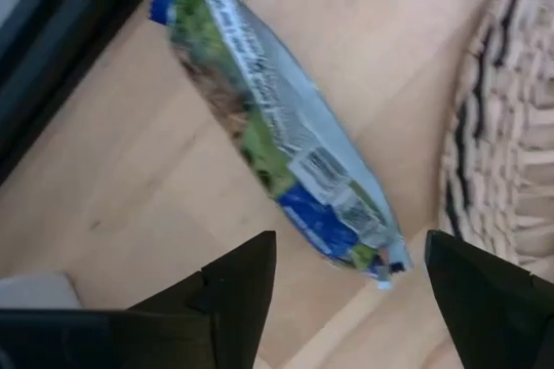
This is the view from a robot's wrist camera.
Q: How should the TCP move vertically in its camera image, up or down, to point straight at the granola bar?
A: up
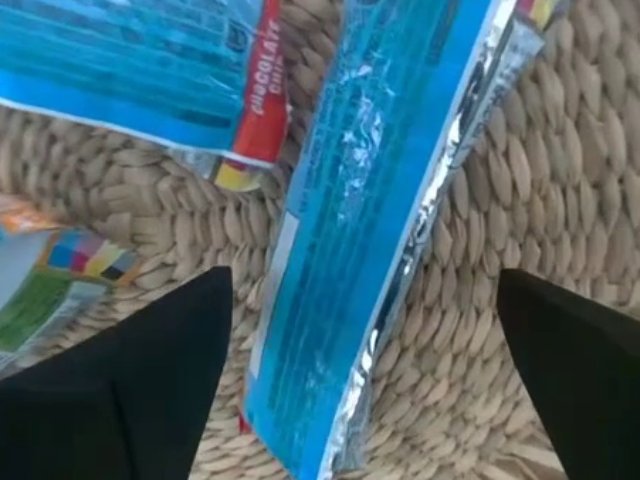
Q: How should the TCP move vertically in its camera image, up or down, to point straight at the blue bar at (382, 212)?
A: up
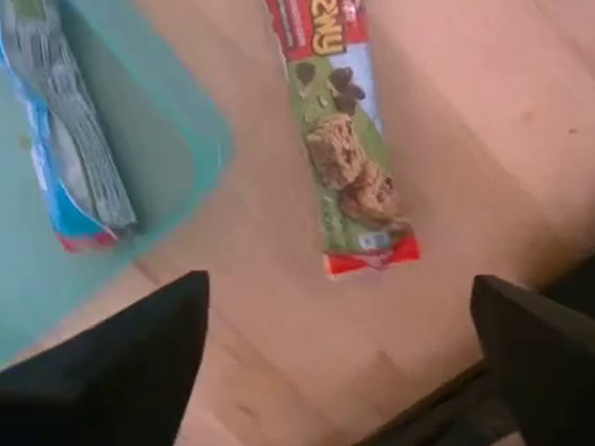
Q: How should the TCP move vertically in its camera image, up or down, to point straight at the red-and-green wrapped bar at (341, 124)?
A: up
